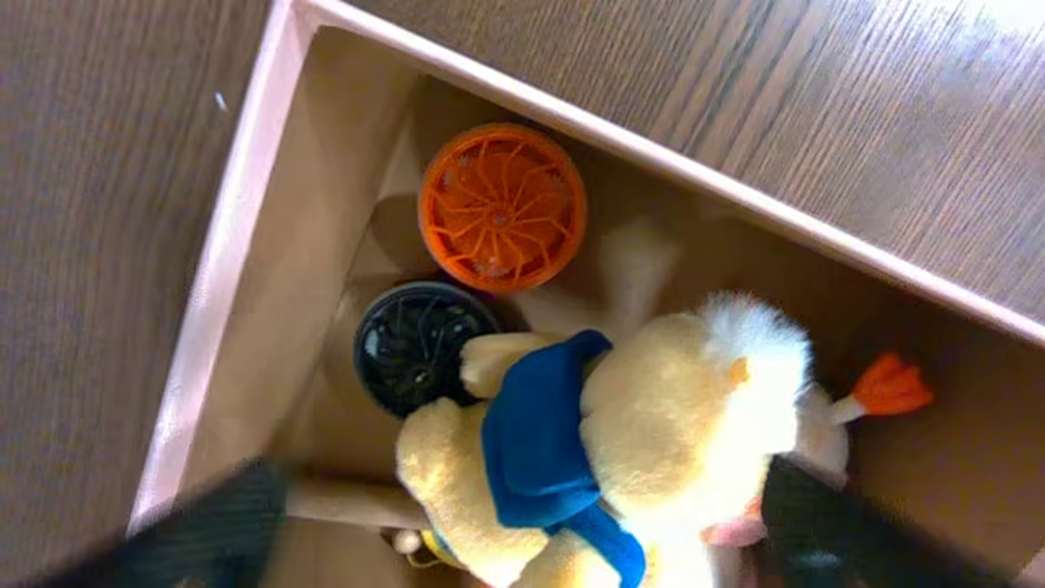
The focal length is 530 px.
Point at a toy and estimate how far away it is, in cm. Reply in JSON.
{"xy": [572, 479], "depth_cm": 12.6}
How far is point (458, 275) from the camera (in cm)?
17.1
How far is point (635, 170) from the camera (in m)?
0.183
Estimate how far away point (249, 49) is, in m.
0.175
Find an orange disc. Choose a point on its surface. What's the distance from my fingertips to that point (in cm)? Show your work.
Where the fingertips would meet: pixel (519, 483), depth: about 9.5 cm
Orange disc: pixel (502, 206), depth: about 16.8 cm
Forward = object depth - fingertip depth = 16.8 - 9.5 = 7.3 cm
Right of the fingertips: about -0.6 cm
Down from the fingertips: about -6.2 cm
Total distance = sqrt(forward^2 + right^2 + down^2) = sqrt(7.3^2 + (-0.6)^2 + (-6.2)^2) = 9.6 cm
